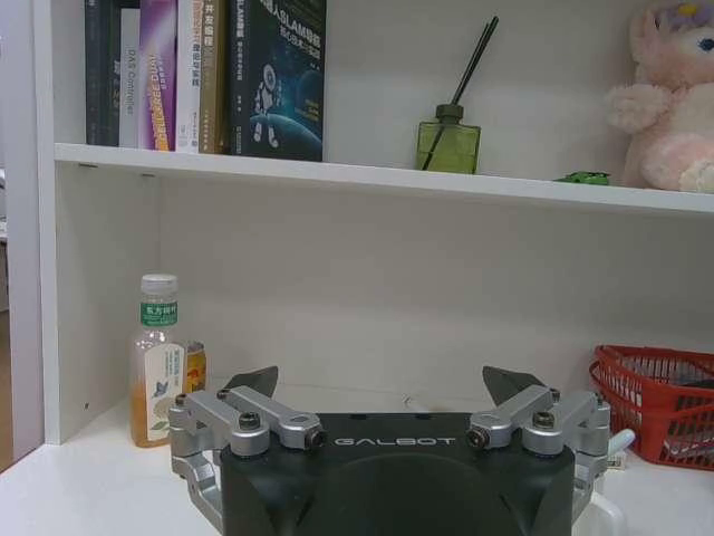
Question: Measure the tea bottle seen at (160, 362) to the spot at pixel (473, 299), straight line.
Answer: 0.466 metres

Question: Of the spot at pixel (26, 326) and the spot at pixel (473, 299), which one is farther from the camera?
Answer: the spot at pixel (473, 299)

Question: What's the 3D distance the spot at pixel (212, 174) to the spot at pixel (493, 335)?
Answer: 0.492 metres

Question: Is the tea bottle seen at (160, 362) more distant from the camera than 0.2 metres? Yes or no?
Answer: yes

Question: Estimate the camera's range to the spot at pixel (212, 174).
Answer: 0.498 metres

